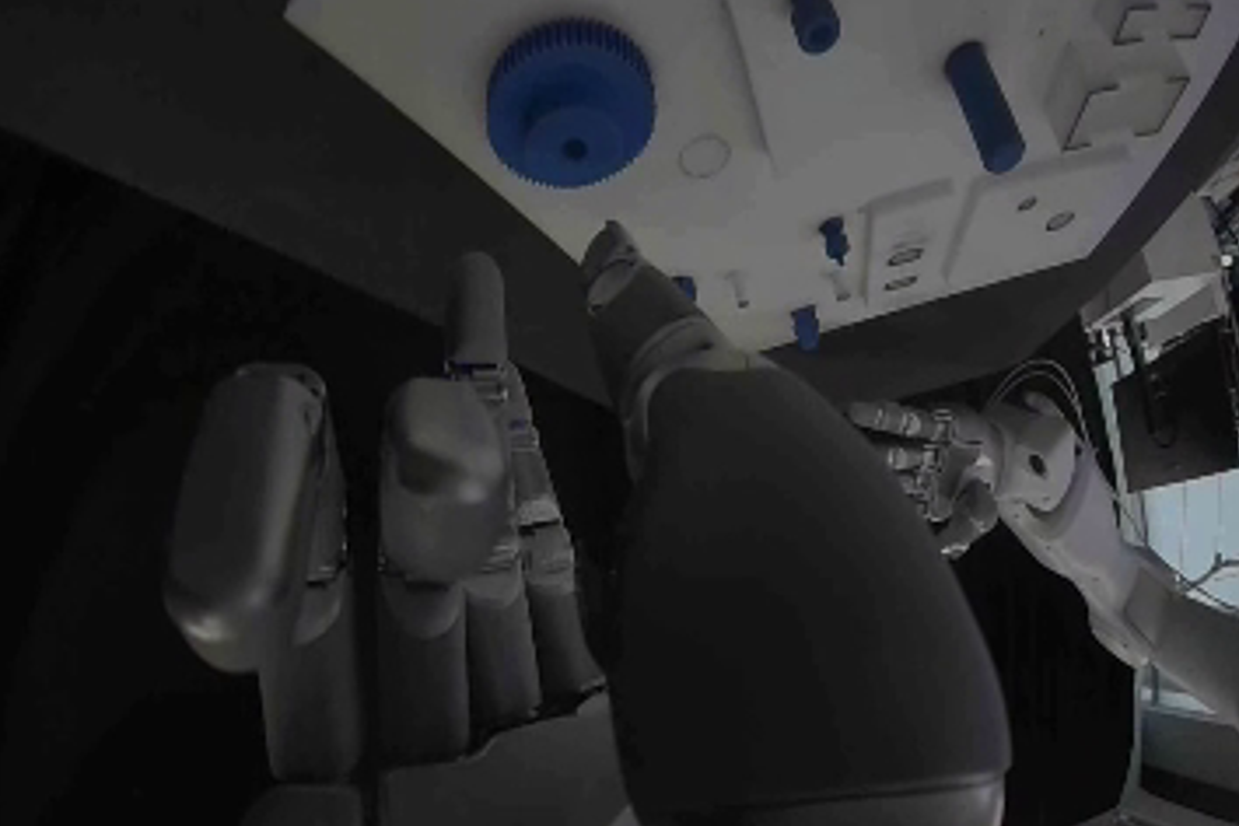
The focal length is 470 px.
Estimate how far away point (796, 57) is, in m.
0.131
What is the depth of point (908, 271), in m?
0.282
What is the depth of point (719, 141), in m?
0.182
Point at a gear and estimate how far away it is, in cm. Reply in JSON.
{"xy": [572, 99], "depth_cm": 13.5}
